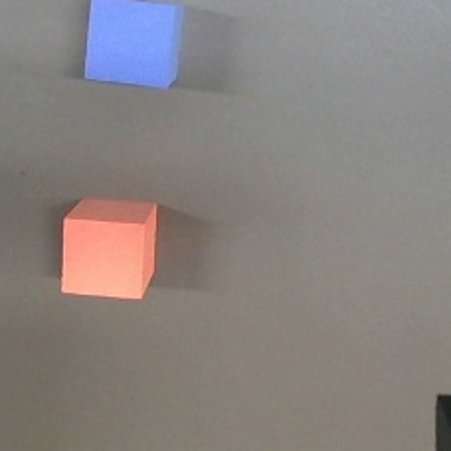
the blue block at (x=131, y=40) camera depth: 21 inches
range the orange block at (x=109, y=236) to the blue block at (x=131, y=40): 6 inches
